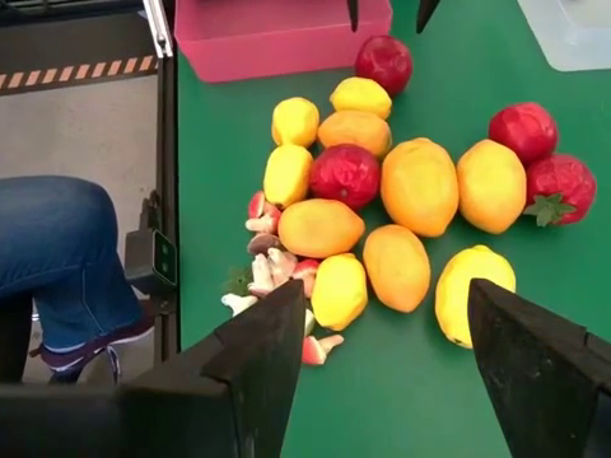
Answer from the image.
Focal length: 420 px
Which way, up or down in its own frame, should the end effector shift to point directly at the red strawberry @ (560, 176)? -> down
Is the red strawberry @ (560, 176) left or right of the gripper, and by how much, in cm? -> right 19.2 cm
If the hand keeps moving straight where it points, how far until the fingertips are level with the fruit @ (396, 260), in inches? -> 9.2 in
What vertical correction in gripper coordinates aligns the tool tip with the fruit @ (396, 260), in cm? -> down 9.7 cm
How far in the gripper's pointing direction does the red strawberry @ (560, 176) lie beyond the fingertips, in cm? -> 29.8 cm
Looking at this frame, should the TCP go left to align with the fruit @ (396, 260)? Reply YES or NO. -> NO
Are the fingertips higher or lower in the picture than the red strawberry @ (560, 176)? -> lower
